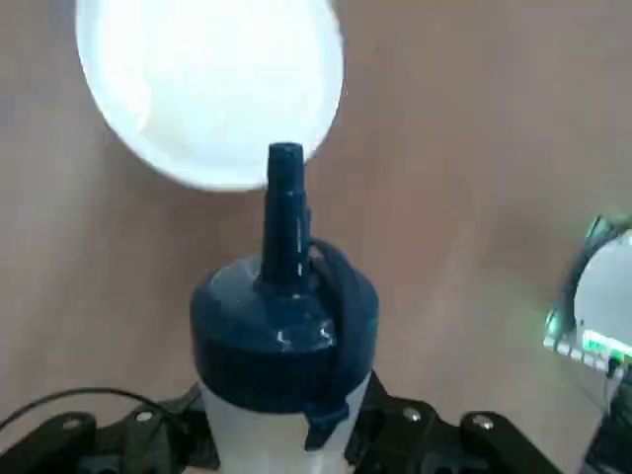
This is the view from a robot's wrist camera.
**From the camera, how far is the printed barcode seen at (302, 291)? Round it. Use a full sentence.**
This image doesn't seem to have a printed barcode in it.

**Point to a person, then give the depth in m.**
The camera can't see the person from here.

**Locate the bottle and estimate the distance from the camera (m).**
(284, 346), 0.08 m

**Looking at this photo, what's the depth of the plate seen at (208, 89)? Round it. Tell me briefly.**
The depth is 0.28 m.

